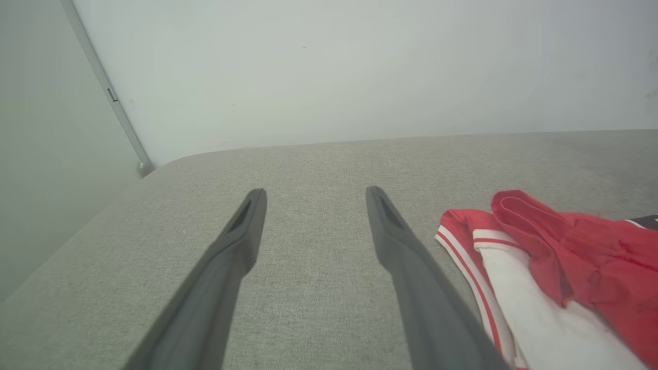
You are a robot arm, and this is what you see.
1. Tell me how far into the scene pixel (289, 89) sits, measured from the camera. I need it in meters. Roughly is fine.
0.64m
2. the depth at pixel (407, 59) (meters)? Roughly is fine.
0.57m
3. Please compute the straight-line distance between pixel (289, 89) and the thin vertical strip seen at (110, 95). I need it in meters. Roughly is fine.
0.51m
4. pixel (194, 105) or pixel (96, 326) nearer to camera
pixel (96, 326)
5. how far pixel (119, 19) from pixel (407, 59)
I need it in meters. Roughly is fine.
0.71m
